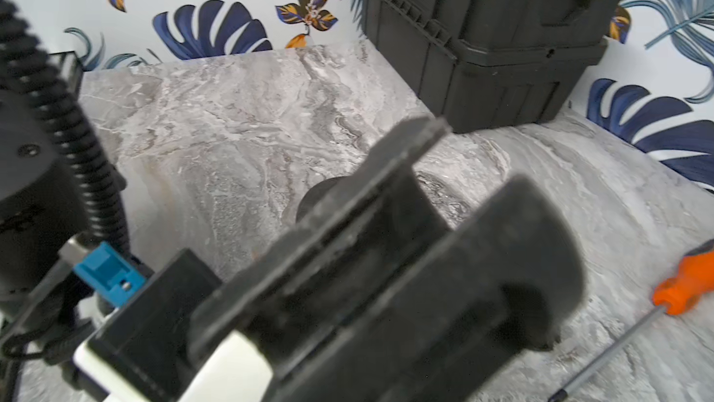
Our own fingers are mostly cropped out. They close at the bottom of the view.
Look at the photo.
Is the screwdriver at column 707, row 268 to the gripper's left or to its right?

right

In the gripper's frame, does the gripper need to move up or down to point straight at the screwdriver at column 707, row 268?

down

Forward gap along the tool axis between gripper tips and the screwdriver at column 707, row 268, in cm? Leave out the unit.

16.7

